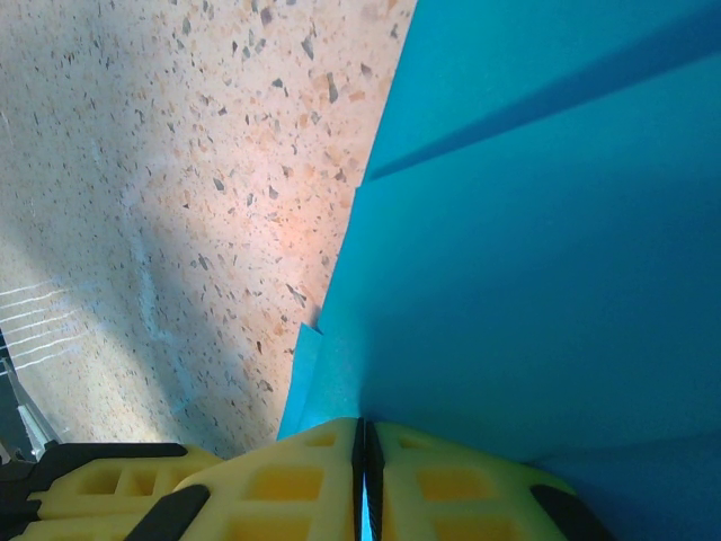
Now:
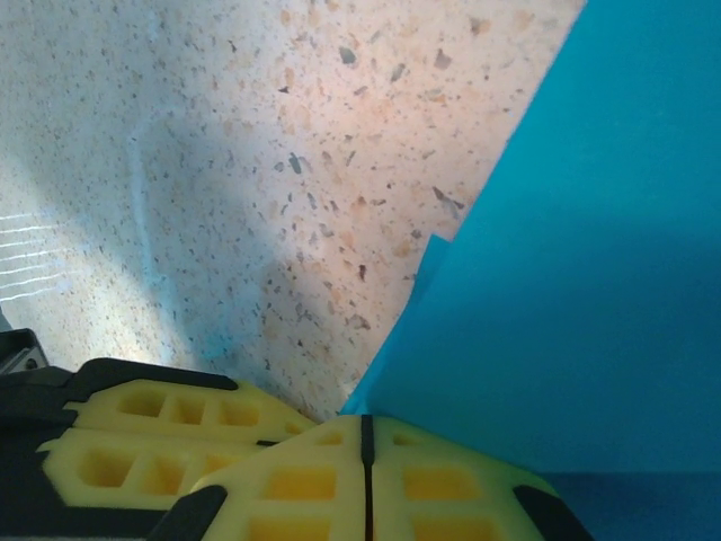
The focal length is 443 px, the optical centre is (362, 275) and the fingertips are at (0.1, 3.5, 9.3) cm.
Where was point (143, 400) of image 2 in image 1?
[101, 479]
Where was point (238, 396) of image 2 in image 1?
[187, 461]
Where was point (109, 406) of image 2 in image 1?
[70, 490]
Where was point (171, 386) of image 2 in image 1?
[126, 460]
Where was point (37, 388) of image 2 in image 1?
[3, 484]
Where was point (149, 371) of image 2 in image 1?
[105, 450]
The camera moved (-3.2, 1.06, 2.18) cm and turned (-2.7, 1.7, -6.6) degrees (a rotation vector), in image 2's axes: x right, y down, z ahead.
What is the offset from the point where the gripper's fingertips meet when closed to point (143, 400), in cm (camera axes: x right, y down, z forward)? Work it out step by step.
Match in image 1: (101, 479)
Lens distortion: small
Without the rotation = (101, 479) rotated by (2.7, -1.7, 6.6) degrees = (67, 426)
Disparity in x = 67 - 143 = -76 px
Pixels from centre = 67 - 362 = -295 px
Depth = (focal length · move right - pixels from centre · move ahead) / disparity = (443 · (-3.2) - (-295) · 2.18) / (-76) = (-1417.6 - (-643.1)) / (-76) = -774.5 / (-76) = 10.2 cm
Right of the camera = (x - centre x) · depth / focal length = (143 - 362) · 10.2 / 443 = -5.0 cm
Down from the camera = (y - centre y) · depth / focal length = (400 - 275) · 10.2 / 443 = 2.9 cm
From the fingertips = (right, down, depth) - fingertips = (-5.0, 2.9, 10.2) - (0.1, 3.5, 9.3) = (-5.1, -0.6, 0.9) cm
Would closing now pinch that exact spot? no
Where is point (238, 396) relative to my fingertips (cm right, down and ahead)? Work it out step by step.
Match in image 1: (187, 461)
Lens distortion: small
Without the rotation = (187, 461) rotated by (2.7, -1.7, 6.6) degrees = (156, 417)
Disparity in x = 156 - 238 = -82 px
Pixels from centre = 156 - 362 = -206 px
Depth = (focal length · move right - pixels from centre · move ahead) / disparity = (443 · (-3.2) - (-206) · 2.18) / (-82) = (-1417.6 - (-449.08)) / (-82) = -968.52 / (-82) = 11.8 cm
Right of the camera = (x - centre x) · depth / focal length = (238 - 362) · 11.8 / 443 = -3.3 cm
Down from the camera = (y - centre y) · depth / focal length = (396 - 275) · 11.8 / 443 = 3.2 cm
From the fingertips = (right, down, depth) - fingertips = (-3.3, 3.2, 11.8) - (0.1, 3.5, 9.3) = (-3.4, -0.3, 2.5) cm
Would closing now pinch that exact spot? no
